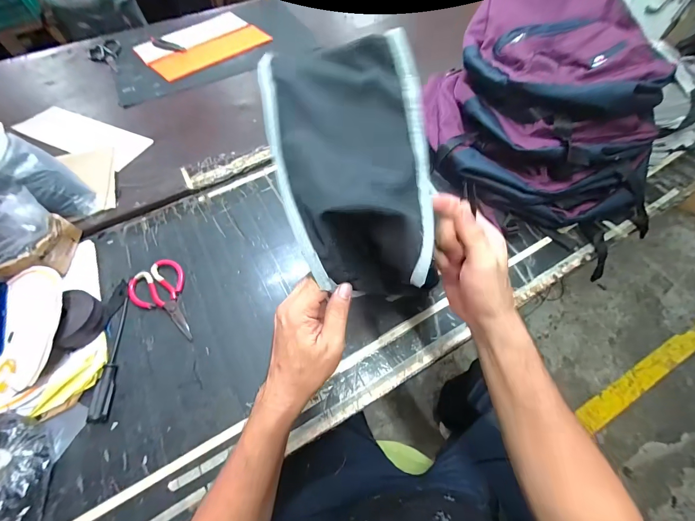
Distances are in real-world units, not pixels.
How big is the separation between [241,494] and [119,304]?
1.534 feet

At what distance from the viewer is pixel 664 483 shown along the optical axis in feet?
3.20

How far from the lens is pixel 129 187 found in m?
0.72

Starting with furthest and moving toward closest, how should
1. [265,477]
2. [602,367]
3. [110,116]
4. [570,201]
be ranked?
[602,367], [110,116], [570,201], [265,477]

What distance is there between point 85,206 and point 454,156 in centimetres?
81.0

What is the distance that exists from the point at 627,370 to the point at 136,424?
1.59 meters

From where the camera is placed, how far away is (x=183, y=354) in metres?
0.52

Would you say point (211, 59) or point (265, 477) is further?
point (211, 59)

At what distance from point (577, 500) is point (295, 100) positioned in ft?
1.58

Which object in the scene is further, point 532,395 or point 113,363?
point 113,363

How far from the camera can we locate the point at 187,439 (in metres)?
0.46

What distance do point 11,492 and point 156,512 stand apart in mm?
182

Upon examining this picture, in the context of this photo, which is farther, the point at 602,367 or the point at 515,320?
the point at 602,367

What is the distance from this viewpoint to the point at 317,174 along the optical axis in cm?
30.3

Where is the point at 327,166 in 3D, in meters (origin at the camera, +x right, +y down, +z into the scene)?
(-0.020, -0.095, 0.304)

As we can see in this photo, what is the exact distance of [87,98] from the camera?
0.92 m

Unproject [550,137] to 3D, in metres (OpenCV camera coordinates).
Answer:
(0.376, -0.228, 0.558)

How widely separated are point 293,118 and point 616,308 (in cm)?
160.6

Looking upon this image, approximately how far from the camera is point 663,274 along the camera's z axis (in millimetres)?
1374

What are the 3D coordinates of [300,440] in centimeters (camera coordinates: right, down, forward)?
(-7.0, 27.1, 45.3)

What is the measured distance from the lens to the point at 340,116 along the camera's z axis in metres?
0.32

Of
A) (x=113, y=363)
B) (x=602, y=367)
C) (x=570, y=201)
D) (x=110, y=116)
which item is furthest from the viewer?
(x=602, y=367)

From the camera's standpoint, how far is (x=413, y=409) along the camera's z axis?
3.707ft
